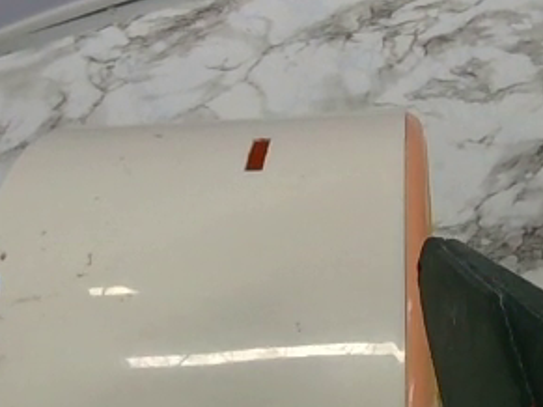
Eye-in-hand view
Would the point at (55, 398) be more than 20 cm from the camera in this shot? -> Yes
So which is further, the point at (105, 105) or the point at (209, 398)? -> point at (105, 105)
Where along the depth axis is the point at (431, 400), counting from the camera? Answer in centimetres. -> 23.0
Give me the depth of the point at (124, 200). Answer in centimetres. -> 27.5
